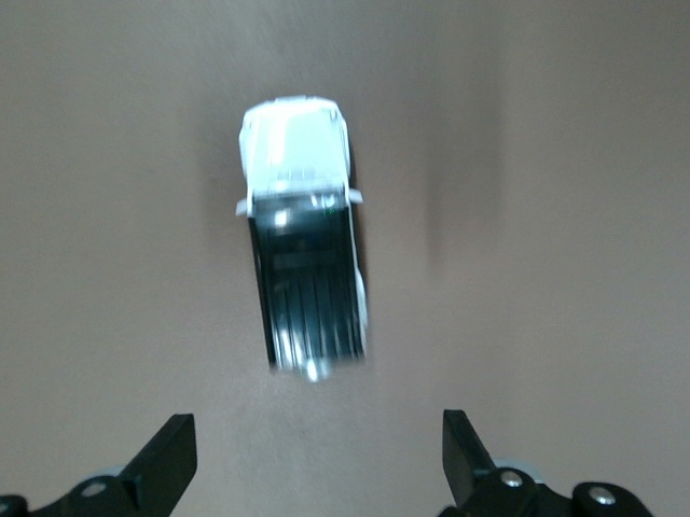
Q1. Would the surface at column 613, row 277 be more than 10 centimetres from the camera in this shot?
A1. yes

Q2. For this image, determine the depth of the surface at column 57, row 122. Tell me briefly.
A2. Maybe 20.8 centimetres.

Q3. Depth-wise, how much farther is the surface at column 106, row 446 than the surface at column 347, row 305? Answer in a sentence.
A3. It's 4.2 centimetres farther away.

Q4. In the actual world, the surface at column 647, row 242 is how far from the surface at column 256, row 27? Tell me briefly.
A4. 24.1 centimetres

